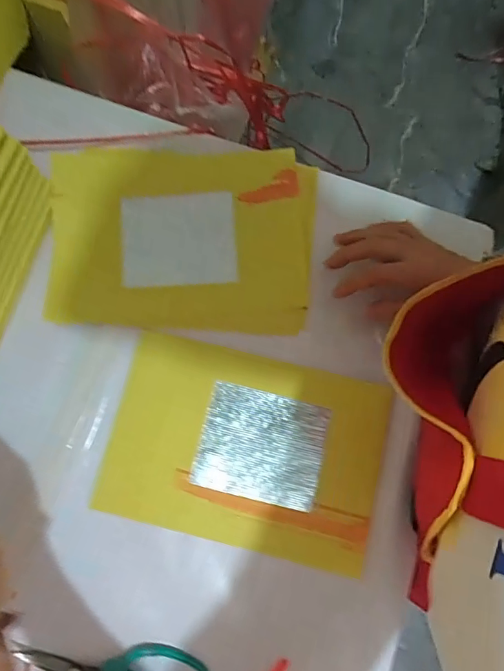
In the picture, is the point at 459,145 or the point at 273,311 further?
the point at 459,145

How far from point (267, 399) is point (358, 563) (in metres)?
0.15

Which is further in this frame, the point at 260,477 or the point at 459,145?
the point at 459,145

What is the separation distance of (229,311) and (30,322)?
0.18 meters

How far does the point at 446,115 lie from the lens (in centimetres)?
158.3

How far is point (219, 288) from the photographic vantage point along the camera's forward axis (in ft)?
1.41

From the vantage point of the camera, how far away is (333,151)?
1.50 m

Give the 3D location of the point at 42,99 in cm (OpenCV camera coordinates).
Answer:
(-21.1, -23.9, 47.1)

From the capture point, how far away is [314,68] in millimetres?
1583

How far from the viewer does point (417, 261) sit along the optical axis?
0.38 metres

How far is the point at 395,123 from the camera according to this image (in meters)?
1.55

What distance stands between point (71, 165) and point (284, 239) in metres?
0.21

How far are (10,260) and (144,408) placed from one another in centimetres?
17.9

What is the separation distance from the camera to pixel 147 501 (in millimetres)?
387

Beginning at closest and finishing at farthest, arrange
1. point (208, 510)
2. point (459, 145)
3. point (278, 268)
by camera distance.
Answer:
point (208, 510), point (278, 268), point (459, 145)

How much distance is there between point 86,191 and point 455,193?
1.39 m

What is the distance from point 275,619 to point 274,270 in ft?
0.96

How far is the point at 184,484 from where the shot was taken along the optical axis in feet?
1.29

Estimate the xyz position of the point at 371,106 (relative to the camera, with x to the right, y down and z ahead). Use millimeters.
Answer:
(400, -767, 1562)

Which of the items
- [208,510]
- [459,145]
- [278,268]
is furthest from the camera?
[459,145]

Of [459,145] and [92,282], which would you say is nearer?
[92,282]

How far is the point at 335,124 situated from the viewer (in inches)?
58.39

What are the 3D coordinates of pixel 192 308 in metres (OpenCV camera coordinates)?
(-0.054, -0.025, 0.424)
